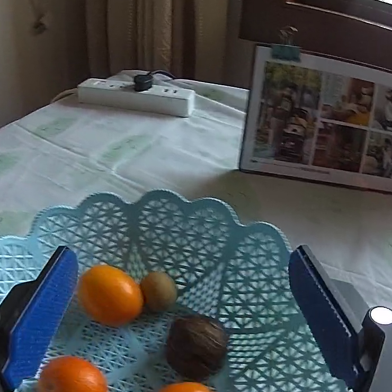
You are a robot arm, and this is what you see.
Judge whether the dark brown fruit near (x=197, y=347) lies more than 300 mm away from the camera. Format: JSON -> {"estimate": false}
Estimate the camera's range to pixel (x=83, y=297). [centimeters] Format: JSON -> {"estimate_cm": 19}
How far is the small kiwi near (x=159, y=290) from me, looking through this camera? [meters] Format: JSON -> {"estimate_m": 0.21}
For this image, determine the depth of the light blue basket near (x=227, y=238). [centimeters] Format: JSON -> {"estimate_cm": 23}
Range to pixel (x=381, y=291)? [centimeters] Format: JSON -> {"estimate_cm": 24}
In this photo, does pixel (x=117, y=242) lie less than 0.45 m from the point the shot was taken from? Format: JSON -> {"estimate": true}
